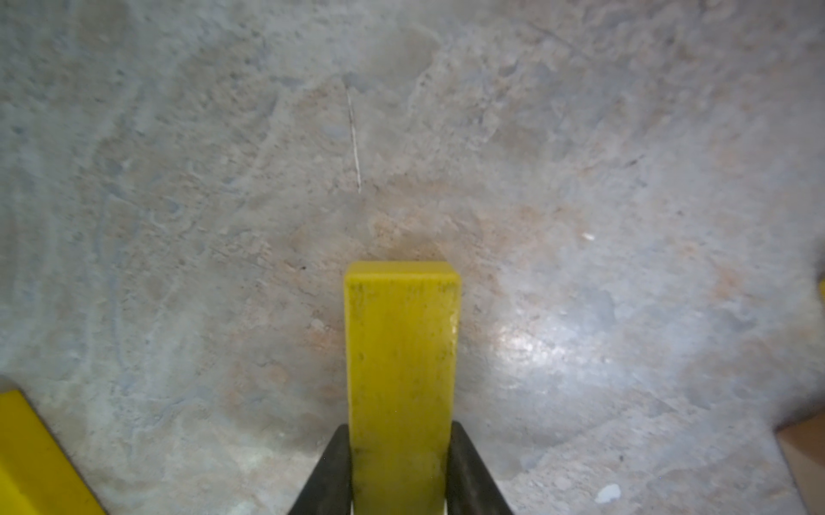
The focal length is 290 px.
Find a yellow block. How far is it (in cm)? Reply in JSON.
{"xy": [405, 449], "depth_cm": 7.7}
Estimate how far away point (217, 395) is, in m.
0.10
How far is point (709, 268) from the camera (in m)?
0.07
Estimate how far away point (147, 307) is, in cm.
9.0
